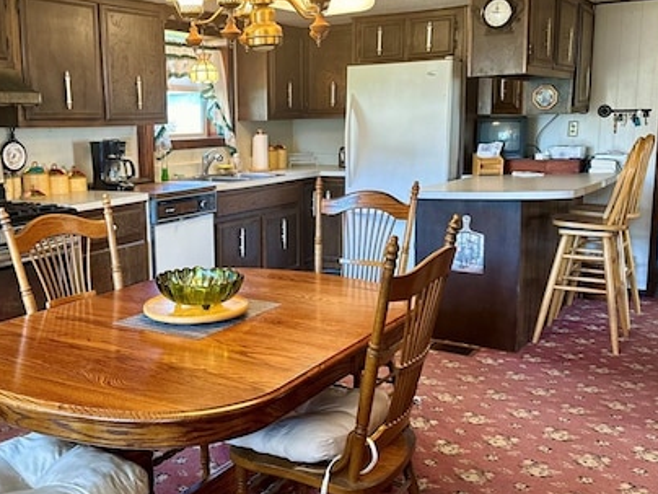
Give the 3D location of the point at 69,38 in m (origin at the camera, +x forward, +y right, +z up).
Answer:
(3.92, -1.48, 1.19)

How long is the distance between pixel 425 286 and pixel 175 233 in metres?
2.89

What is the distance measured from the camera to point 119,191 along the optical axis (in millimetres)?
4304

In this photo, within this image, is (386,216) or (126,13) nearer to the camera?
(386,216)

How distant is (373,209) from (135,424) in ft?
5.32

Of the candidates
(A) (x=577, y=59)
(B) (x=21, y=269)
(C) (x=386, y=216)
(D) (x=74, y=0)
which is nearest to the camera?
(B) (x=21, y=269)

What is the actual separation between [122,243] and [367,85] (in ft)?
7.07

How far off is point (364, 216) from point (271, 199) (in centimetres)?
237

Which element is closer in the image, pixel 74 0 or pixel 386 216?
pixel 386 216

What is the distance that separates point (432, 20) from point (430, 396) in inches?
116

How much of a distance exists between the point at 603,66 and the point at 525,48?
171cm

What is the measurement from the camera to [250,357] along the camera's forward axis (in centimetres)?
171

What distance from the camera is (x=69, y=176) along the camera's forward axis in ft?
13.7

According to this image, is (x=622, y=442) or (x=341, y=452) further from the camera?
(x=622, y=442)

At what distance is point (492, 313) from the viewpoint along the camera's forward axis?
4.08m

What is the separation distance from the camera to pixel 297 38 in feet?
19.7

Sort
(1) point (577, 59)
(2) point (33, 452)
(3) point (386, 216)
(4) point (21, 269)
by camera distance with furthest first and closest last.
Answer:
(1) point (577, 59) → (3) point (386, 216) → (4) point (21, 269) → (2) point (33, 452)

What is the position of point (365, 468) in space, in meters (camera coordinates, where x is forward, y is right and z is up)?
(1.80, 0.09, -0.55)

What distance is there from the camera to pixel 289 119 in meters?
6.22

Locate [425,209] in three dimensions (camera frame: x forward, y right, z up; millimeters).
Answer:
(4151, 547, 215)

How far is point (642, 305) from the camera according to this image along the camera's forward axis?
5143mm

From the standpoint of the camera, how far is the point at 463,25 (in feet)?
16.8

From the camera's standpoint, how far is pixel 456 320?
4184 mm
